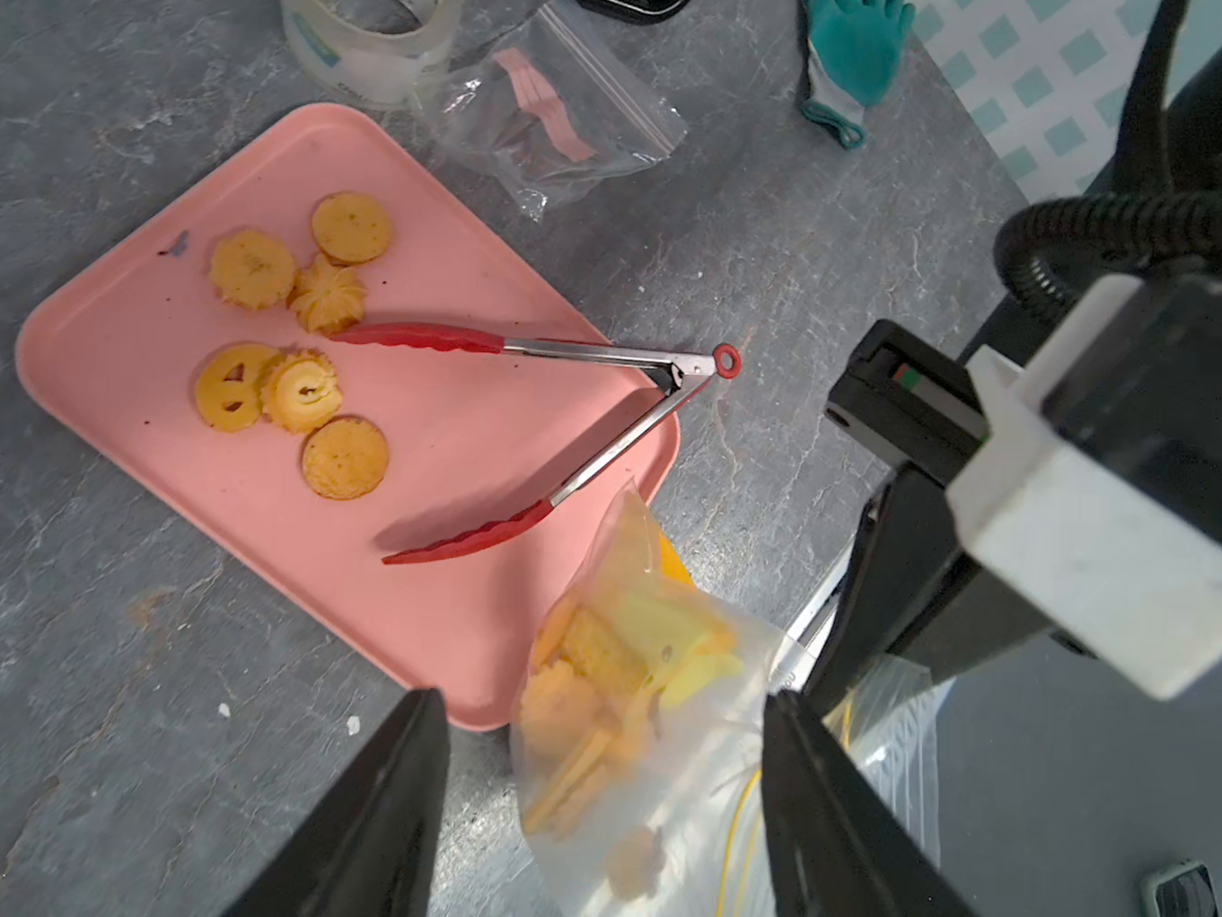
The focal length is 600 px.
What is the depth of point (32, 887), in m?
0.249
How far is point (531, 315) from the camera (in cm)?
39.2
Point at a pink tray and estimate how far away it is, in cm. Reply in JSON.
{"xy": [495, 425], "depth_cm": 36.6}
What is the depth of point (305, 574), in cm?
30.8
